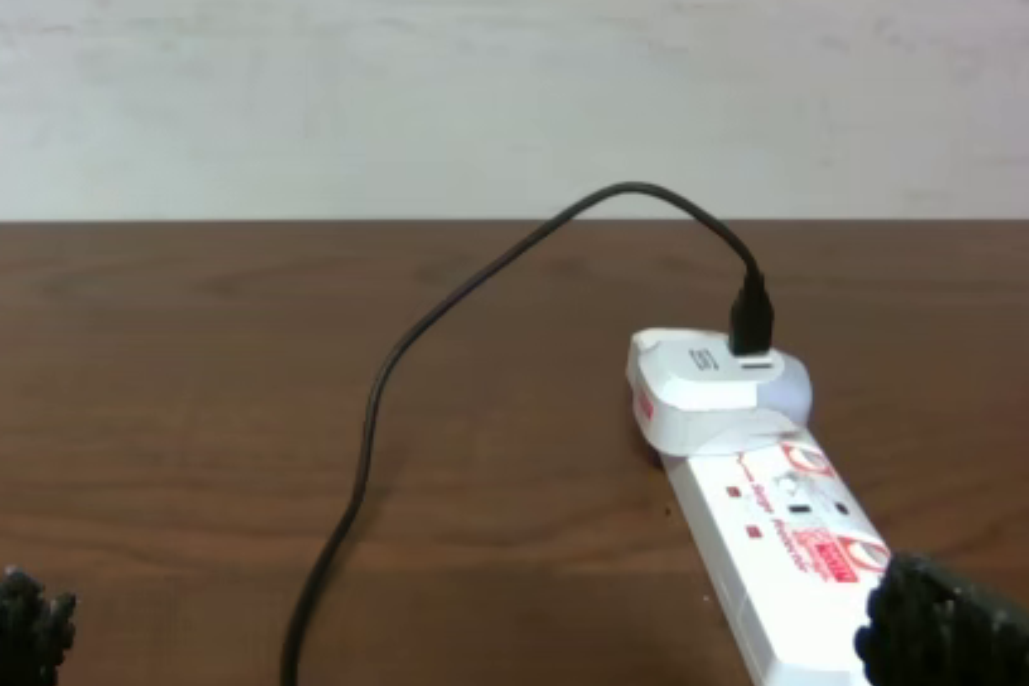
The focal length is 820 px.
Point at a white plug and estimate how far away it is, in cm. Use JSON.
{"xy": [790, 543], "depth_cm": 29.8}
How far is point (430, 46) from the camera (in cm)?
55.7
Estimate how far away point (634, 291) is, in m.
0.523
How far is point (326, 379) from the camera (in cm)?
43.6
